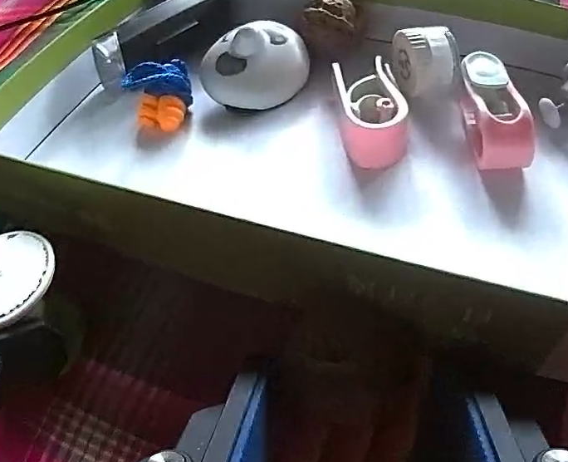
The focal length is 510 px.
Q: Give an estimate of the distance between the spot at [46, 267] and the white round cap near [425, 59]. In mm, please. Roughly is fine. Say it as you would aloud.
A: One hundred forty-two millimetres.
Q: Depth ordering question: the spot at [257, 417] in front of the white round cap near [425, 59] relative to the camera? Answer yes or no.
A: Yes.
Q: distance the spot at [180, 168] and the spot at [296, 122]
In mm, please. Roughly is fine. Say it as you would aloud.
A: Forty-six millimetres.
Q: I want to know how far the spot at [206, 435] is from the camera. In mm, please. Roughly is fine. Say it as you would aloud.
A: Ninety-one millimetres.
Q: Is it the case that the spot at [180, 168] is closer to the camera than the spot at [46, 267]? Answer yes or no.
A: No.
Q: Is it the spot at [149, 211] or the spot at [484, 81] that's closer to the camera?
A: The spot at [149, 211].
Q: distance camera the spot at [296, 122]
In mm, please. Roughly is fine. Say it as you would aloud.
A: One hundred eighty-nine millimetres.
